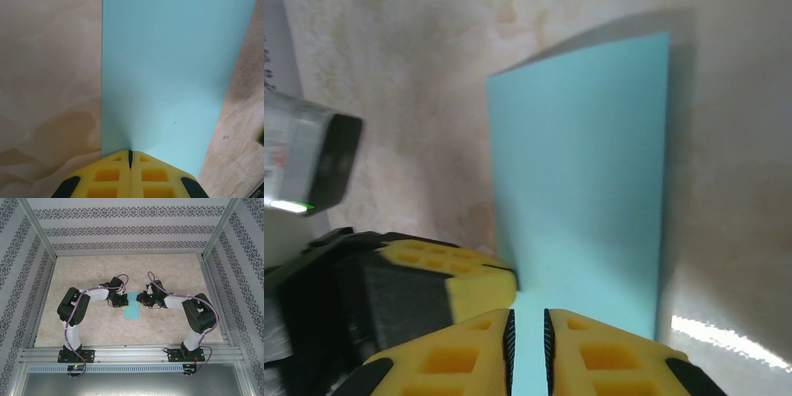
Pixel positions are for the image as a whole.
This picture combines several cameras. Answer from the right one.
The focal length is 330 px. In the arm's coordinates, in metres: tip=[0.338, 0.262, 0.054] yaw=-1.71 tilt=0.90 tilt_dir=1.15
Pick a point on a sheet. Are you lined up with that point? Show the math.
Sheet: pixel (586, 165)
Going straight down, the gripper lands at: (616, 281)
Error right in the picture ~ -0.015 m
Error up in the picture ~ 0.041 m
Picture right, in the arm's axes = (cos(yaw), sin(yaw)) = (cos(-1.71), sin(-1.71)) = (-0.139, -0.990)
Picture up, in the arm's axes = (-sin(yaw), cos(yaw)) = (0.990, -0.139)
Move = error right * picture right + error up * picture up = -0.015 * (-0.139, -0.990) + 0.041 * (0.990, -0.139) = (0.043, 0.009) m
Goal = tip + move = (0.338, 0.262) + (0.043, 0.009) = (0.381, 0.271) m
Distance to move = sqrt(0.043**2 + 0.009**2) = 0.044 m
Lined up (within 0.02 m)? 0.044 >= 0.02, so no
